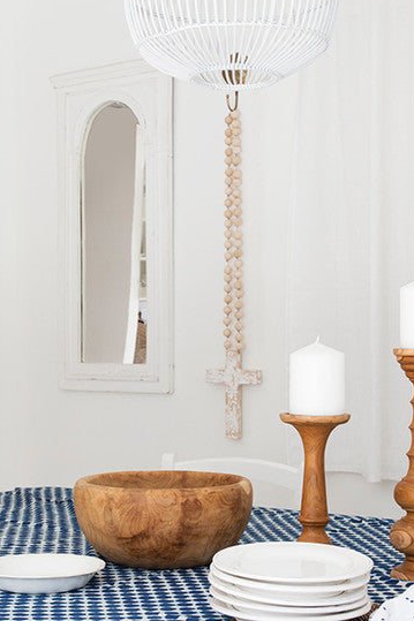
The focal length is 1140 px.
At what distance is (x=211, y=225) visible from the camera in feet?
12.8

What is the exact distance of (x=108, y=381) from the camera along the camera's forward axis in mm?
4143

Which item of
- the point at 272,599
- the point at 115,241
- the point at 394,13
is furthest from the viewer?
the point at 115,241

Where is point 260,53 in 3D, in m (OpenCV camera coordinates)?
(0.10, -0.48, 2.20)

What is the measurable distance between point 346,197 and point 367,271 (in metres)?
0.24

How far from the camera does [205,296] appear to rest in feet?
12.8

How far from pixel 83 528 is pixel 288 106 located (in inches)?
86.5

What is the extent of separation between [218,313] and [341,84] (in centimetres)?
85

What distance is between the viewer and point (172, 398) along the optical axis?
3.98 m

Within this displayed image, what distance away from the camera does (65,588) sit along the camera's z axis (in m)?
1.67

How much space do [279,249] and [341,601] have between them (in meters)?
2.37

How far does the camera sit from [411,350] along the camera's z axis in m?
1.71

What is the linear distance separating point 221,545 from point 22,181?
113 inches

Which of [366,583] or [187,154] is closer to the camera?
[366,583]

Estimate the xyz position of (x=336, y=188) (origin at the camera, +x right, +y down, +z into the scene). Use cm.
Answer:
(40, -38, 357)

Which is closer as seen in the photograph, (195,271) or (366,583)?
(366,583)

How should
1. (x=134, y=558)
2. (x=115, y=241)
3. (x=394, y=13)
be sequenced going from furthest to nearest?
1. (x=115, y=241)
2. (x=394, y=13)
3. (x=134, y=558)

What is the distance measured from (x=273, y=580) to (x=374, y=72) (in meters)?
2.36

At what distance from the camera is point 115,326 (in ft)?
13.6

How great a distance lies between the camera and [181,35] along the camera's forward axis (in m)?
2.24

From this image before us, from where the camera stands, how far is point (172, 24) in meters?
2.18

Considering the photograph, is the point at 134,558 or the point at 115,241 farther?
the point at 115,241

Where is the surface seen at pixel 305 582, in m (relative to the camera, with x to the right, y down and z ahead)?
(0.12, 0.35, 1.43)
